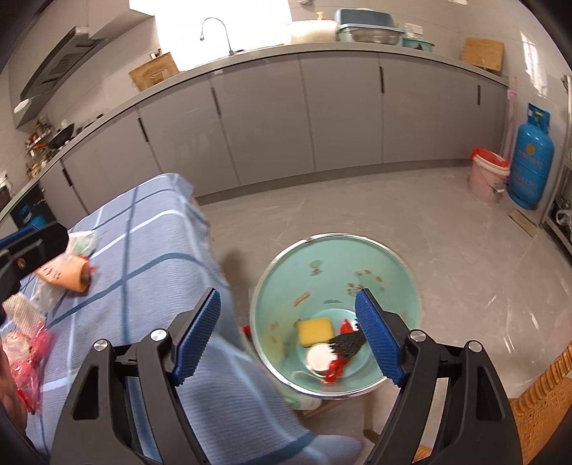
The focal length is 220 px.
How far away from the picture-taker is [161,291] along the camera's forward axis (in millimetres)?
175

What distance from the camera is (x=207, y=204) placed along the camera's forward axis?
4.197ft

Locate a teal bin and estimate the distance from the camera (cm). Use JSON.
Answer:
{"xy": [336, 279], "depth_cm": 38.6}

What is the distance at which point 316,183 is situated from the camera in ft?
4.043

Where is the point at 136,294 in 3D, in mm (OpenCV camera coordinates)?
(-150, 59, 176)

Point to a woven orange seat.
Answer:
[540, 404]

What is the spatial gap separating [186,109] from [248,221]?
660 mm

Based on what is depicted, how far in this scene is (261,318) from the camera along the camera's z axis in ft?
0.914

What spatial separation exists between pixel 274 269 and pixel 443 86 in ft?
4.584

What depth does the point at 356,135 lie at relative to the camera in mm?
1048

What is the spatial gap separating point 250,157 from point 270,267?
928mm

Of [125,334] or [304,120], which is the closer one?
[125,334]

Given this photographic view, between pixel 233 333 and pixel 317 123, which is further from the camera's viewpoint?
pixel 317 123

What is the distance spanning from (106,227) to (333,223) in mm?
853

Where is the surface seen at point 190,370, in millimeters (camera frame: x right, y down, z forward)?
(-36, 50, 65)

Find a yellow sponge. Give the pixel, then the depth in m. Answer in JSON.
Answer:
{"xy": [315, 331], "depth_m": 0.418}

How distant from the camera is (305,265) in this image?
34.4 centimetres

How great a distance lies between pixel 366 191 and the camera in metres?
1.106

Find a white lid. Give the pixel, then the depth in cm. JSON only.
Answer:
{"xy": [319, 358], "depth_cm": 32.7}

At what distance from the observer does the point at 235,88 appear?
33.27 inches
